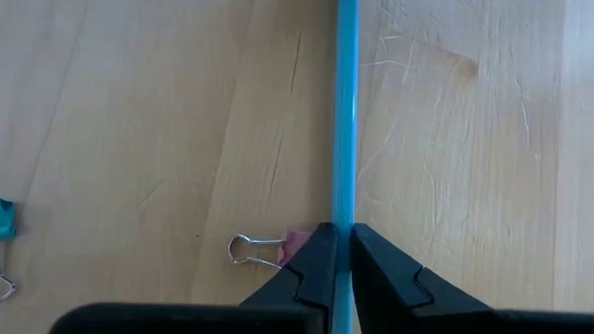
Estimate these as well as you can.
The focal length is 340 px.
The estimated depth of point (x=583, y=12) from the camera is 16.2 cm.
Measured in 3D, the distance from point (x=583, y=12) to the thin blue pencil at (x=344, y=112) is 14.5 cm.
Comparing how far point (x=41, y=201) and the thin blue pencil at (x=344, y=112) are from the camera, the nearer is point (x=41, y=201).
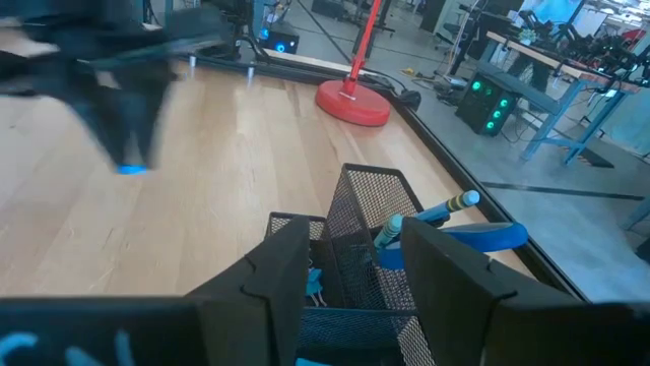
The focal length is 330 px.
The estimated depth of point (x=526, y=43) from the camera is 314.9 cm.
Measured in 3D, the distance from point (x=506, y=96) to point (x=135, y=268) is 357.5 cm.
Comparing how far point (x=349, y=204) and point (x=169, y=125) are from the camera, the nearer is point (x=349, y=204).
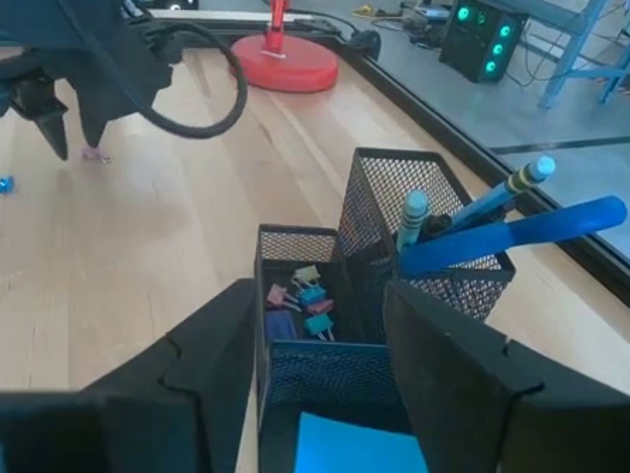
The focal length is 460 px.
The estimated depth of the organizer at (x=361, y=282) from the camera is 28.5 cm.
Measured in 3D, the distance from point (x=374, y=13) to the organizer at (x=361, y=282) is 461.2 cm.
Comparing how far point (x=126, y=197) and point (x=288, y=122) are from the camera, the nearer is point (x=126, y=197).
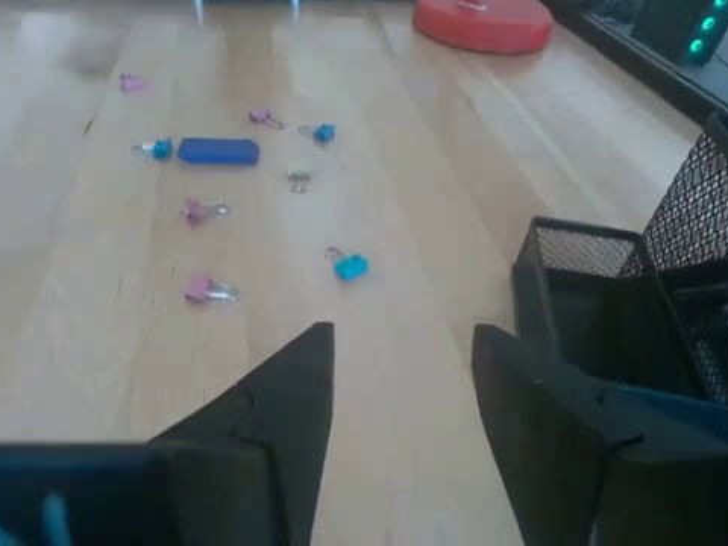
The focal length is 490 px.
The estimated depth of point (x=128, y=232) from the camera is 26.1 cm.
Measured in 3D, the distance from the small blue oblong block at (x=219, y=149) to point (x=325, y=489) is 22.5 cm.
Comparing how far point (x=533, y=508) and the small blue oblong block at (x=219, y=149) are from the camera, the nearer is point (x=533, y=508).
